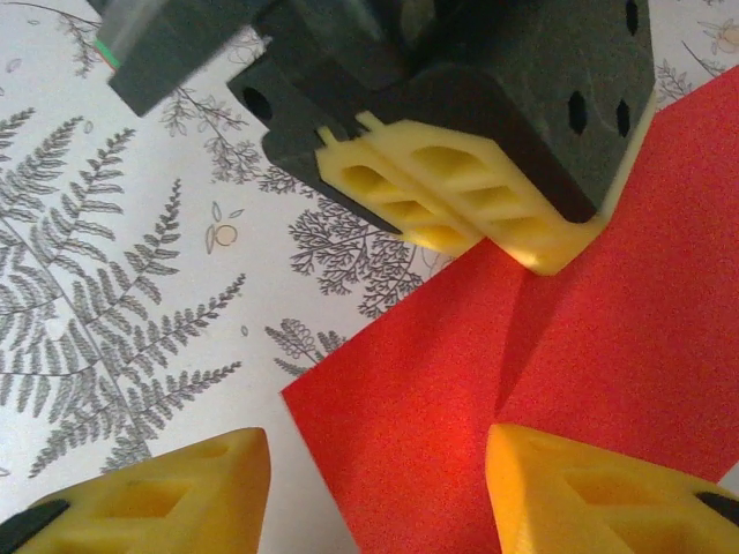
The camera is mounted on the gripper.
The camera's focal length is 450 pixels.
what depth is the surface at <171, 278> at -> Its depth is about 14 centimetres.
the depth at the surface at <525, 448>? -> The camera is 8 centimetres from the surface at <525, 448>.
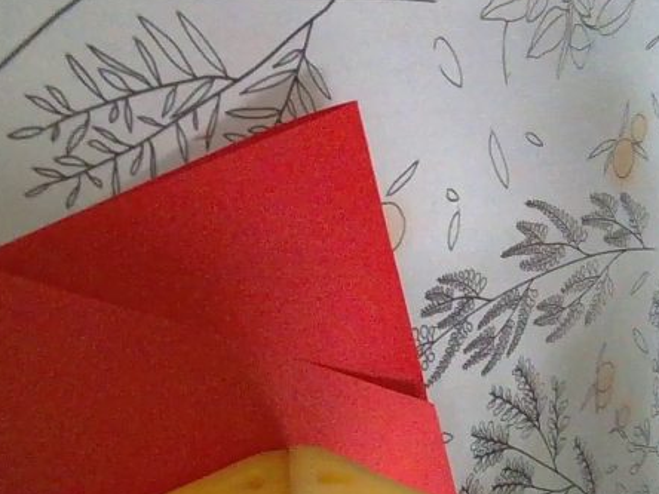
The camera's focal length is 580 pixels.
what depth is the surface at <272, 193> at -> Its depth is about 8 centimetres.
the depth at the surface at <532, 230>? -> The camera is 14 centimetres from the surface at <532, 230>.
